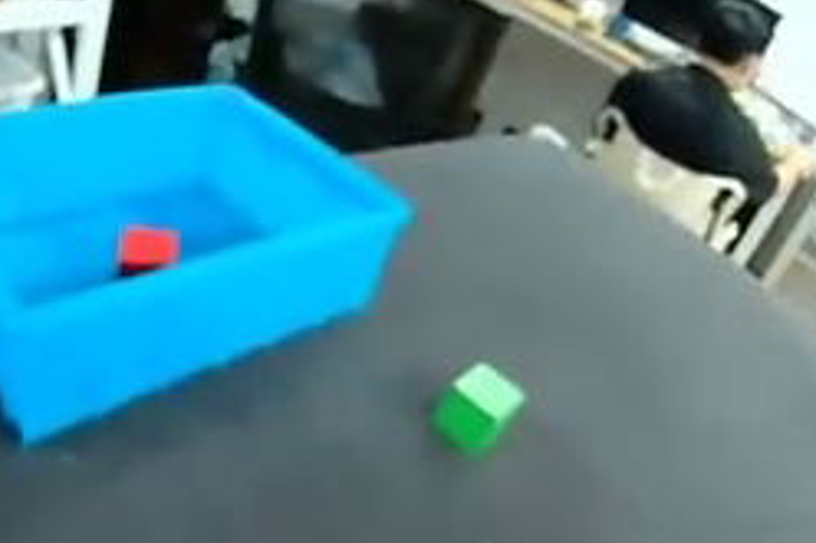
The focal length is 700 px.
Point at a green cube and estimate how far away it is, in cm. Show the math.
Location: (475, 413)
Endpoints: (451, 443), (503, 375)
Size in the image = √((503 - 451)² + (443 - 375)²) = 86 px
Physical size ≈ 4.4 cm
Distance = focal length × physical size / size in the image = 700 × 4.4 / 86 = 35.8 cm
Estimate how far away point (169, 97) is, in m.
0.39
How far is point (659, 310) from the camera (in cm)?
55.9
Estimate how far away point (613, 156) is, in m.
1.70
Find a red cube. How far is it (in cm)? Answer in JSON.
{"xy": [146, 248], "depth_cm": 33.3}
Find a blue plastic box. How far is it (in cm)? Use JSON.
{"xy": [21, 199], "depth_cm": 35.3}
